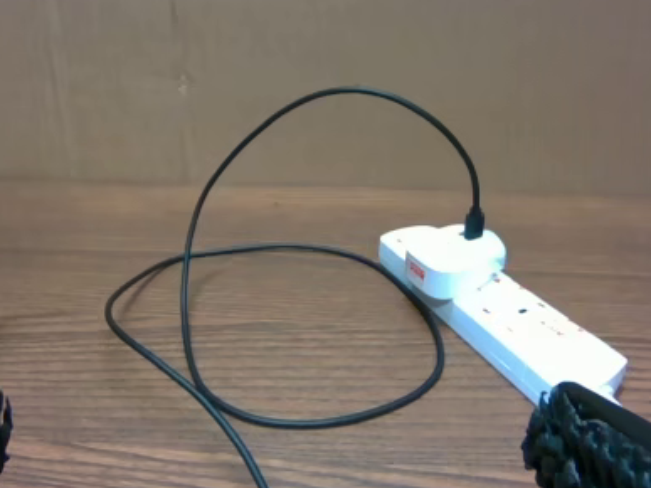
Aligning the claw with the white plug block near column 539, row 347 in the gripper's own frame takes 159 millimeters to the right and 148 millimeters down.
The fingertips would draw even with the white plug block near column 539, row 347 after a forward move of 201 millimeters.
